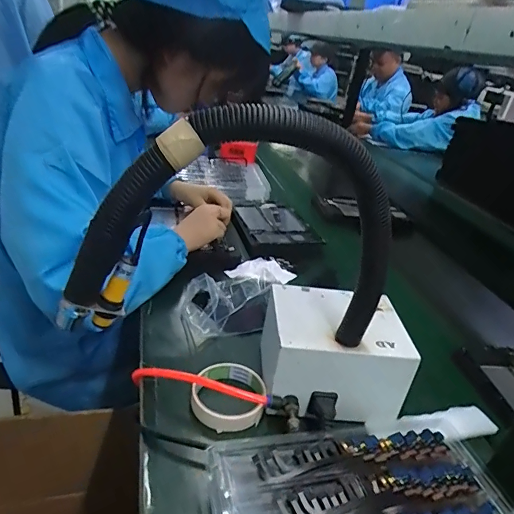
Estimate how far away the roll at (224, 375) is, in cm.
49.4
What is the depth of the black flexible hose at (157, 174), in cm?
36.8
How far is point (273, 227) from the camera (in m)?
0.92
